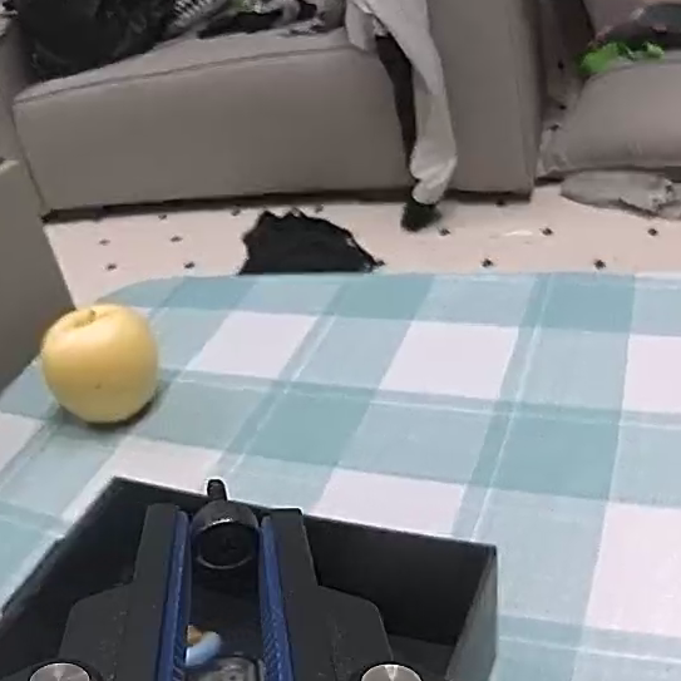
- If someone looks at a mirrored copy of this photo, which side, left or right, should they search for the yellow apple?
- right
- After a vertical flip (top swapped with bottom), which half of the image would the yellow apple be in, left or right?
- left
